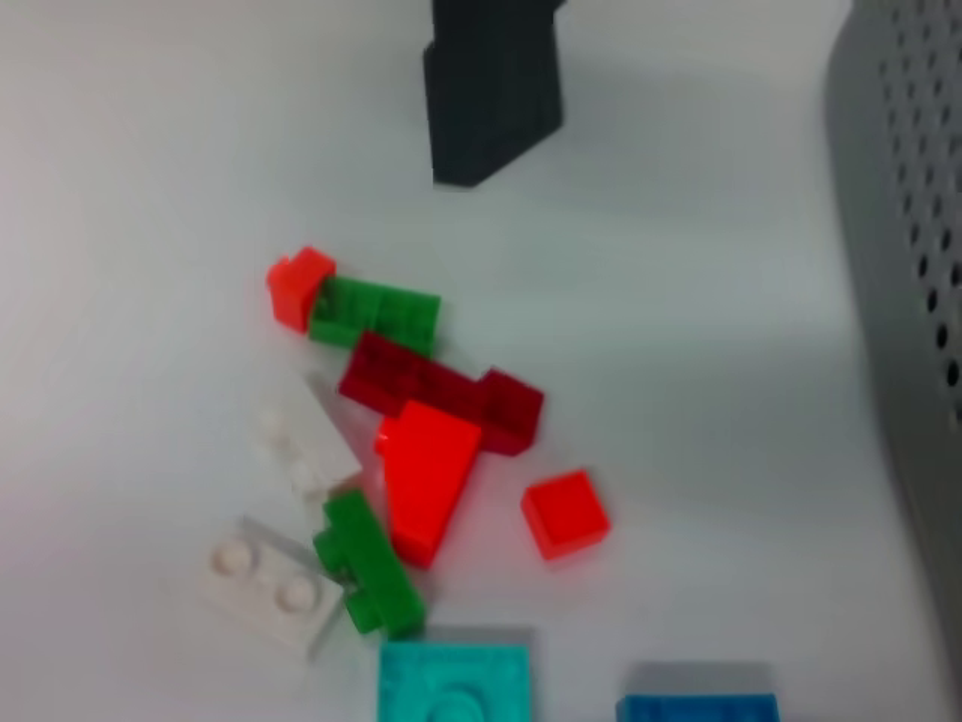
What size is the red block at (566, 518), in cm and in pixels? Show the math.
Physical size ≈ 1.7 cm
Opposite edges: (551, 480), (579, 549)
Apparent size = √((579 - 551)² + (549 - 480)²) = 74 px
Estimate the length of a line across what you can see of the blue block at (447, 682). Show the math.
Physical size ≈ 3.1 cm
Opposite edges: (379, 682), (529, 682)
Apparent size = 529 - 379 = 150 px
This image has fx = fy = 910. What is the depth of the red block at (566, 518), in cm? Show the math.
Distance from the camera = focal length × physical size / apparent size = 910 × 1.7 / 74 = 20.9 cm
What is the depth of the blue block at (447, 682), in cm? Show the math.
Distance from the camera = focal length × physical size / apparent size = 910 × 3.1 / 150 = 18.8 cm
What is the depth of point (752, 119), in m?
0.303
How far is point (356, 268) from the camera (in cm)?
25.6
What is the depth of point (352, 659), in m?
0.202
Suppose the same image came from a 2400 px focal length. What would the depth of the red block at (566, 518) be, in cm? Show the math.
Distance from the camera = focal length × physical size / apparent size = 2400 × 1.7 / 74 = 55.1 cm
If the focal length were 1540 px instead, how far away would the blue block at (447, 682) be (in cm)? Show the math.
Distance from the camera = focal length × physical size / apparent size = 1540 × 3.1 / 150 = 31.8 cm
